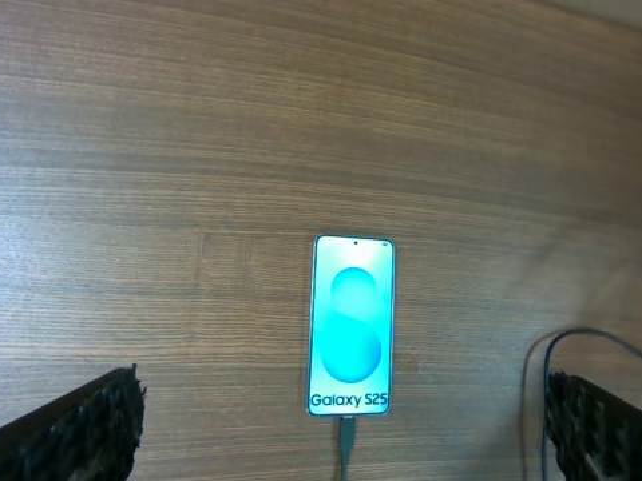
- Is the camera closer to pixel 102,434 than to pixel 597,230? Yes or no?
- yes
- So how far away from us is pixel 368,54 in this picture, in cm?
- ~40.2 centimetres
- please estimate depth for pixel 464,199
Use cm.
- ~40.6 centimetres
